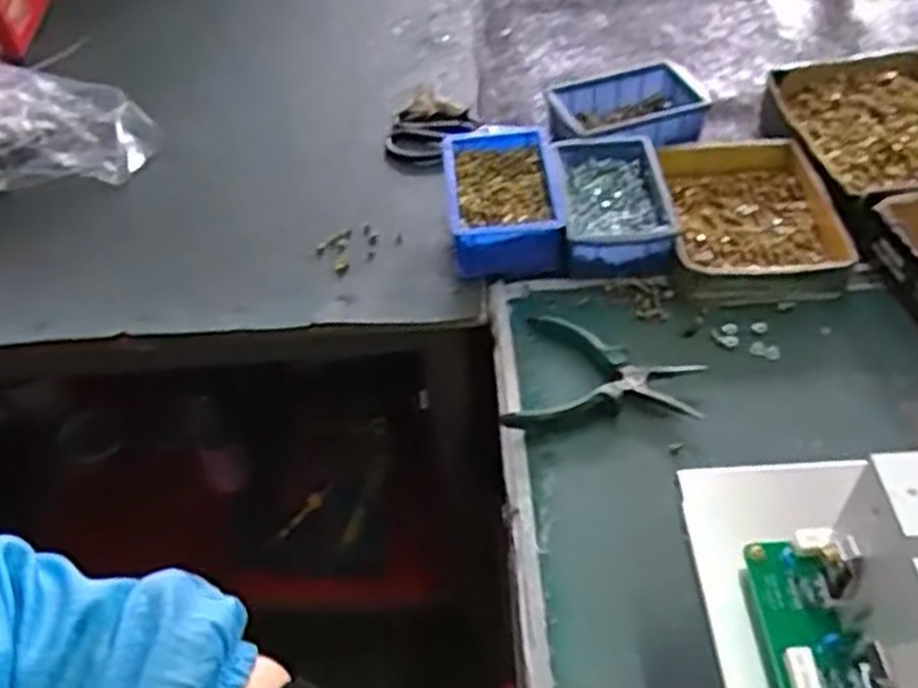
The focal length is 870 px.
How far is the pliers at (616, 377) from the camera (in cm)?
66.0
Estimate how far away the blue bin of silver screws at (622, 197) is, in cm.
78.9
